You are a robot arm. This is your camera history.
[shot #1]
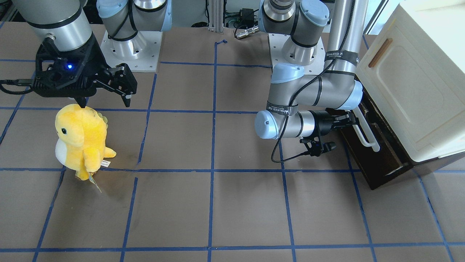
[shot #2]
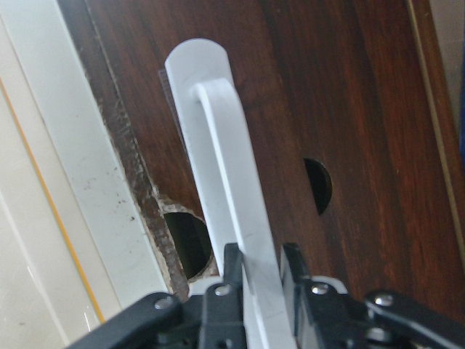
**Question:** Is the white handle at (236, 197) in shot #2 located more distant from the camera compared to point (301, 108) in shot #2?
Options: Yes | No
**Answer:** No

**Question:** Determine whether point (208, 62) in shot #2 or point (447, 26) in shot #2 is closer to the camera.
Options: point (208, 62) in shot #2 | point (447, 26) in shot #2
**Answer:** point (208, 62) in shot #2

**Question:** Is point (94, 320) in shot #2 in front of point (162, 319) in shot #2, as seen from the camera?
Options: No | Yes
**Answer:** No

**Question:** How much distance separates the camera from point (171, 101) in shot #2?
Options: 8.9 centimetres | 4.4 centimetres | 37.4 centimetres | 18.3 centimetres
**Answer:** 18.3 centimetres

